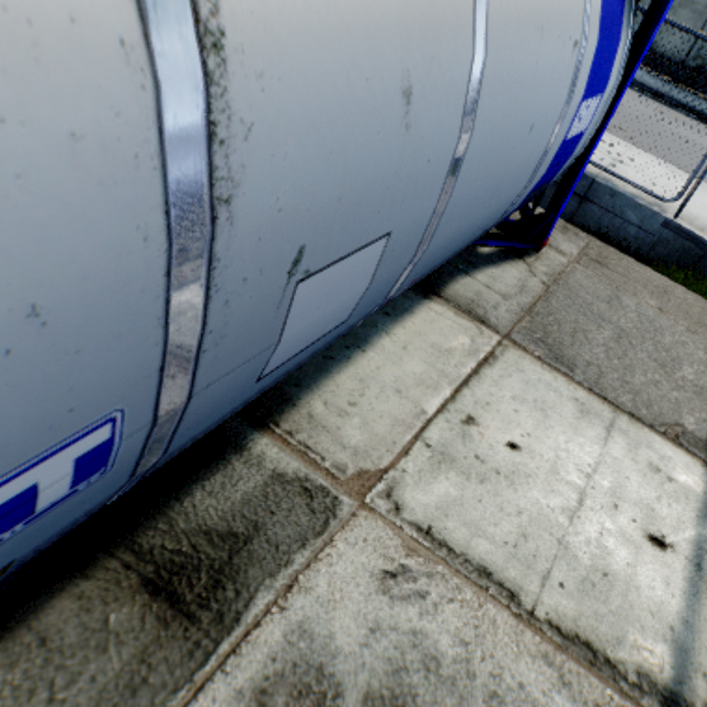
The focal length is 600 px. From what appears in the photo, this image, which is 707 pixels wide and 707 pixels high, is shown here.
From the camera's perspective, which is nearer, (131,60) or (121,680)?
(131,60)

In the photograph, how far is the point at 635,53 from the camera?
15.4 feet

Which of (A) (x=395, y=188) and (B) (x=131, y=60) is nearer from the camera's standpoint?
(B) (x=131, y=60)

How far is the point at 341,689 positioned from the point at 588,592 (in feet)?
4.72

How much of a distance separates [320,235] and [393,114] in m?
0.47

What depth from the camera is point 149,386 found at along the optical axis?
1618 mm

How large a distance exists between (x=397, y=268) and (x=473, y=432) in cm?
149

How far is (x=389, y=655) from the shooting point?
2.64 meters

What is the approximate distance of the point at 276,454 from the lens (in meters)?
3.30

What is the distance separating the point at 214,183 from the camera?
141 cm

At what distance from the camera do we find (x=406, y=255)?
273cm

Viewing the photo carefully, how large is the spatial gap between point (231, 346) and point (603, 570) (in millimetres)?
2557

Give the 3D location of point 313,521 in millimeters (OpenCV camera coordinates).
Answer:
(-181, 834, 3046)

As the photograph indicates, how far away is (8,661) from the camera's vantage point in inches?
92.4

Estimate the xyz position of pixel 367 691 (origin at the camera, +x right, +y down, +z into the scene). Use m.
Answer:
(0.07, 1.39, 2.52)

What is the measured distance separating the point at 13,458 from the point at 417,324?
3.40 metres

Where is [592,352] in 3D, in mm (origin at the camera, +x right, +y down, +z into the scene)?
(2043, -13, 4851)

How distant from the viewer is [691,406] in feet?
15.2

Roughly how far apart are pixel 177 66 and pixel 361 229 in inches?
39.6

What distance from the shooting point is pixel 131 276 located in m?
1.33

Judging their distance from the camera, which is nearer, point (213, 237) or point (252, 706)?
point (213, 237)

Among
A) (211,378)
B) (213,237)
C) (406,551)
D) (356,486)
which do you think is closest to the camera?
(213,237)

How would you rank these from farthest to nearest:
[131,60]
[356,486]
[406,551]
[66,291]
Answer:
[356,486] > [406,551] > [66,291] > [131,60]
